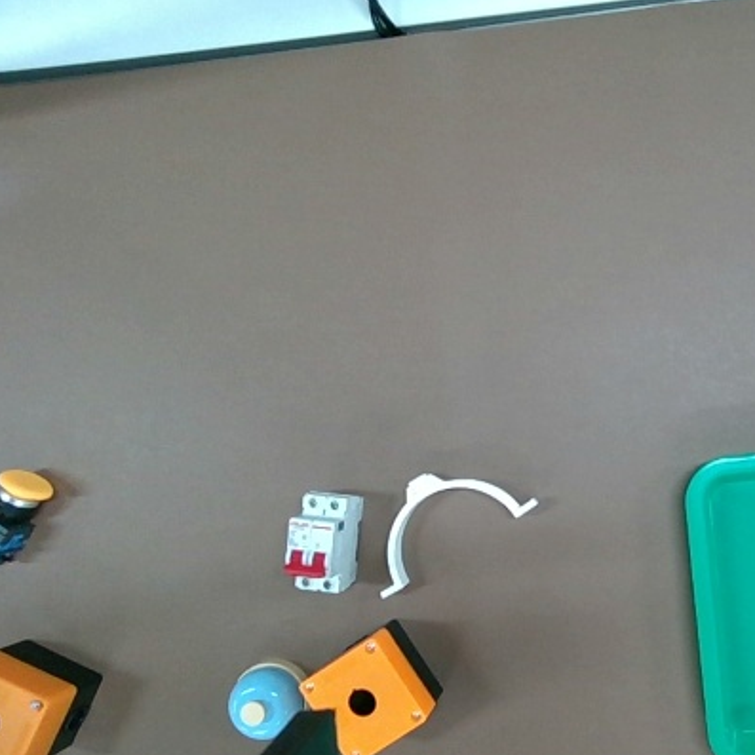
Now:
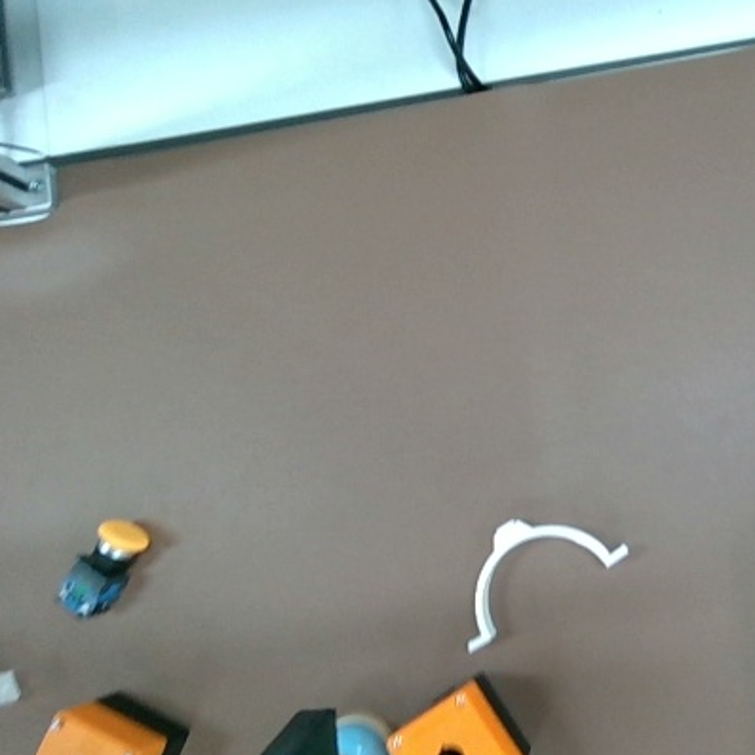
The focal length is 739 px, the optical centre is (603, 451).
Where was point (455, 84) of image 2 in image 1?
[369, 27]
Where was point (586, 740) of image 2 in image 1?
[496, 683]
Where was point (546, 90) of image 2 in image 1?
[462, 39]
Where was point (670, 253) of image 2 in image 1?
[583, 212]
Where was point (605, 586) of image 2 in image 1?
[515, 537]
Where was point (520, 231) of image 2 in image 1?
[434, 183]
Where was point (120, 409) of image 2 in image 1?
[18, 355]
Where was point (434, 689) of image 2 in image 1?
[347, 636]
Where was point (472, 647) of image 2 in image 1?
[385, 596]
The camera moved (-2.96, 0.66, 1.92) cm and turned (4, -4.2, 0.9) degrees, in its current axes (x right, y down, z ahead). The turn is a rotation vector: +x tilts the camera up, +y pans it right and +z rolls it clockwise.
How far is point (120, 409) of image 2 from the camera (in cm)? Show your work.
Same point in image 1: (18, 355)
Lens distortion: too large to triangulate
Depth by eye ≈ 64.8 cm
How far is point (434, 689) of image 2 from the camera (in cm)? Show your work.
Same point in image 1: (347, 636)
Lens distortion: small
With the camera's turn undone = (347, 636) rotated by (-4, 4.2, -0.9) degrees = (405, 691)
Disparity in x = 405 - 434 = -29 px
Pixels from centre = 405 - 603 = -198 px
Depth = (focal length · move right - pixels from centre · move ahead) / disparity = (739 · (-2.96) - (-198) · 1.92) / (-29) = (-2187.44 - (-380.16)) / (-29) = -1807.28 / (-29) = 62.3 cm
